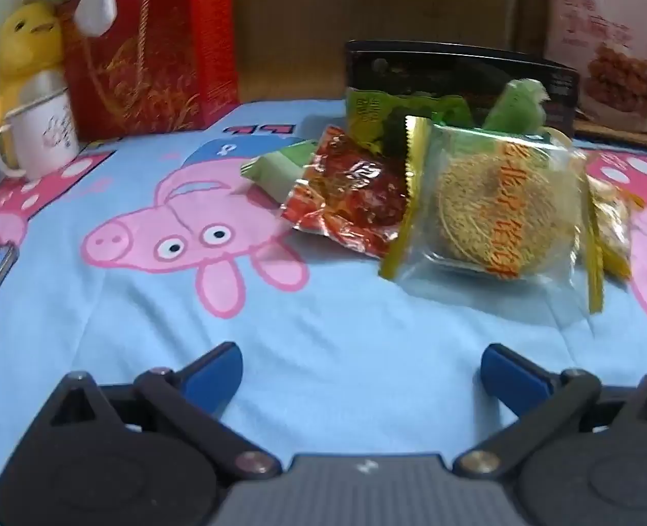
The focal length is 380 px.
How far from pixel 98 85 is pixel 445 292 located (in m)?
0.44

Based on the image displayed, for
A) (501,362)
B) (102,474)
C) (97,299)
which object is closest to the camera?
(102,474)

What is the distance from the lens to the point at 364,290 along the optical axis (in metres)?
0.18

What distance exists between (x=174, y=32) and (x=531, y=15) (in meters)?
0.44

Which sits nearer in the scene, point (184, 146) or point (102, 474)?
point (102, 474)

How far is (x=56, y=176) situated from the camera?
327 millimetres

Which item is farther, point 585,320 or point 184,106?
point 184,106

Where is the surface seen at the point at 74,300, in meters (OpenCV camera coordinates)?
(-0.142, 0.021, 0.181)

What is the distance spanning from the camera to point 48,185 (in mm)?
311

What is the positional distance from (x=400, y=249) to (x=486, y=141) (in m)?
0.07

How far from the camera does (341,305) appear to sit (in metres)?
0.17

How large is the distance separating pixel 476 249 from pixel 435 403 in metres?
0.07

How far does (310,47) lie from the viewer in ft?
1.42

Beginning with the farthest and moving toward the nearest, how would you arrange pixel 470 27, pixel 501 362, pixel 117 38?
pixel 470 27
pixel 117 38
pixel 501 362

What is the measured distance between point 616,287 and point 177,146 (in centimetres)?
37.2

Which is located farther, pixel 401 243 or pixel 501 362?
pixel 401 243

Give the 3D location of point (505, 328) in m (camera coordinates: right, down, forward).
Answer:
(0.079, 0.029, 0.152)

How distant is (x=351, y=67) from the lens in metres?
0.25

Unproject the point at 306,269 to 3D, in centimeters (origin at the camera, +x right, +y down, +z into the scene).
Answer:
(-0.8, 0.3, 19.0)

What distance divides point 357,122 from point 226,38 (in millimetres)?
249

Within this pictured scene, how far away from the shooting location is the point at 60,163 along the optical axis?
341mm

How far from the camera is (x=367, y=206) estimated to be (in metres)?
0.20

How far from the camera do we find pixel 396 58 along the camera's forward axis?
0.24 meters
